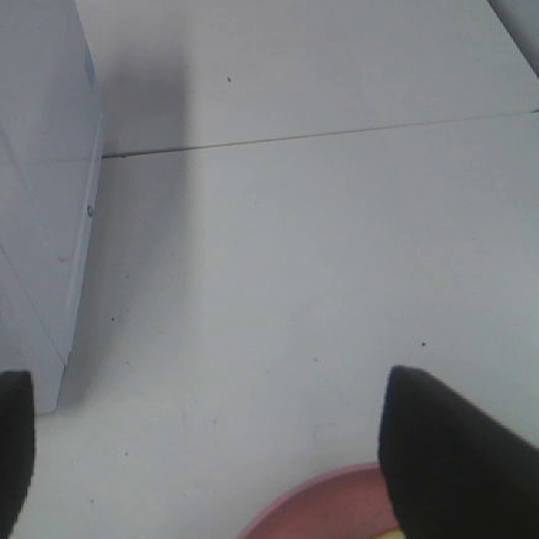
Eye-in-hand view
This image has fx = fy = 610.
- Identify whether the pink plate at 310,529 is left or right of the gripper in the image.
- Right.
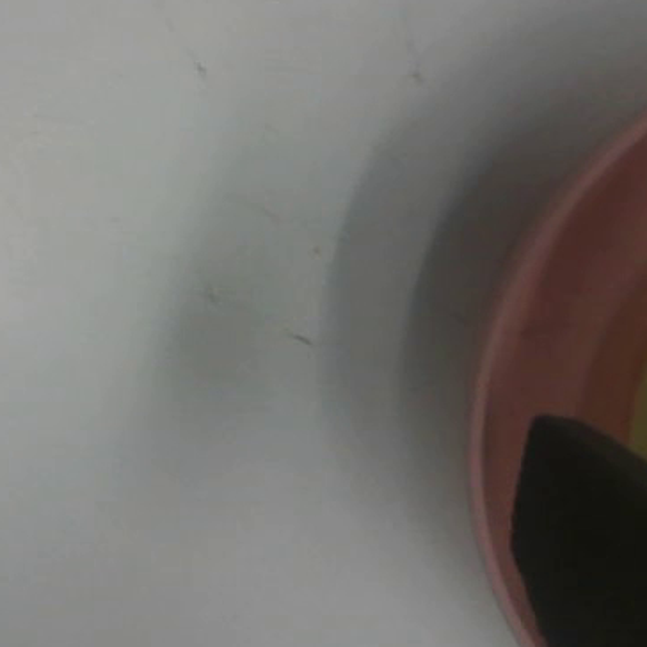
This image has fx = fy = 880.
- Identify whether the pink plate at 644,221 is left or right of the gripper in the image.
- Right.
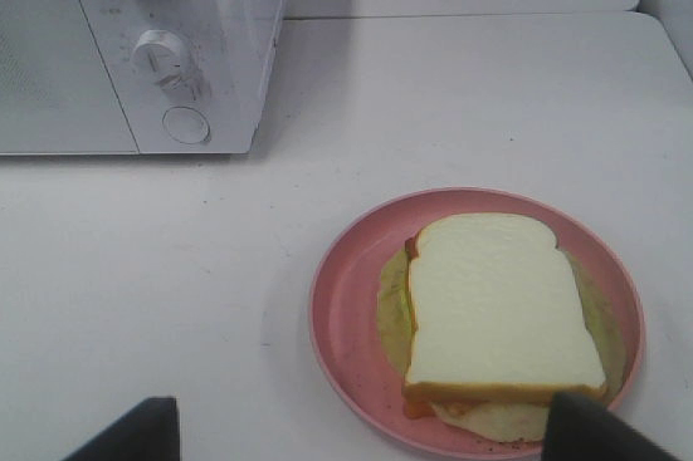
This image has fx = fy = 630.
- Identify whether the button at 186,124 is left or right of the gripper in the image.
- Left.
